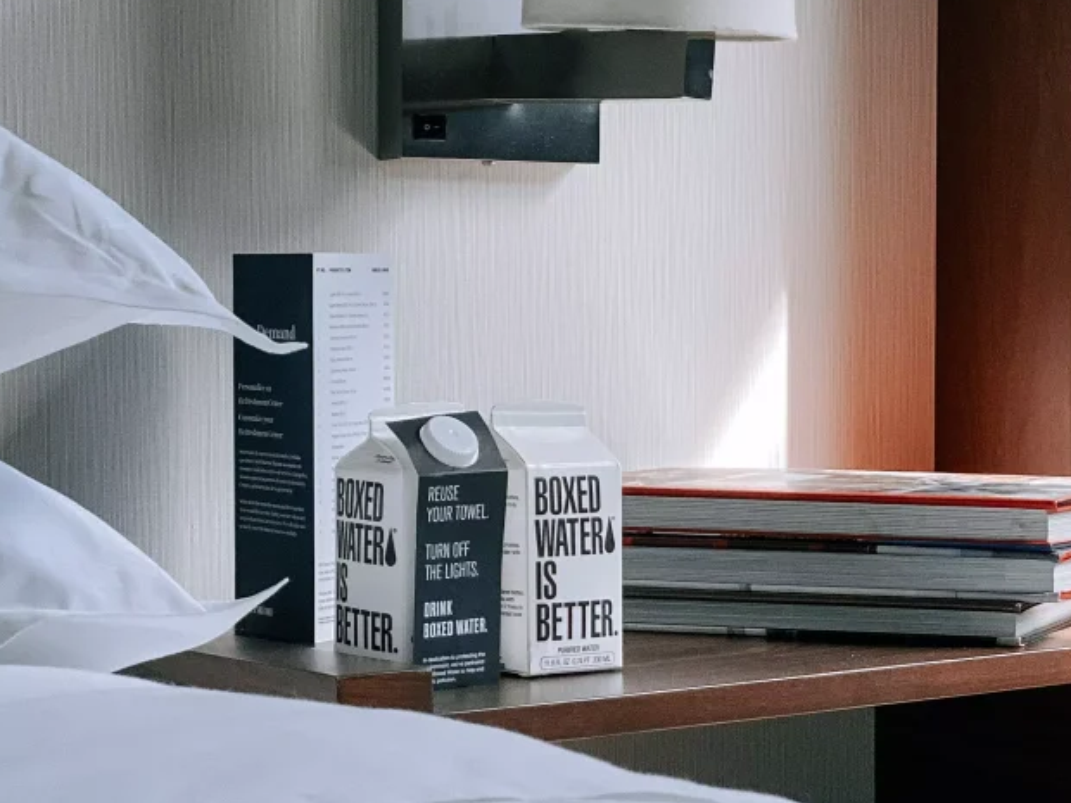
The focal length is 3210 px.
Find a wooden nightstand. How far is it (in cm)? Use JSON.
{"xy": [1064, 746], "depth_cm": 204.3}
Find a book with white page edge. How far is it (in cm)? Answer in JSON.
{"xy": [885, 567], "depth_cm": 170.8}
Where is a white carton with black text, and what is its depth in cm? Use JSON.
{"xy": [422, 544], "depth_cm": 153.3}
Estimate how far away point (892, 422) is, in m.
2.115
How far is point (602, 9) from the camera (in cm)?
169.0
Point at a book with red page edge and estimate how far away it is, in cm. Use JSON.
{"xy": [906, 506], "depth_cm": 170.4}
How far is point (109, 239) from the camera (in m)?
1.430
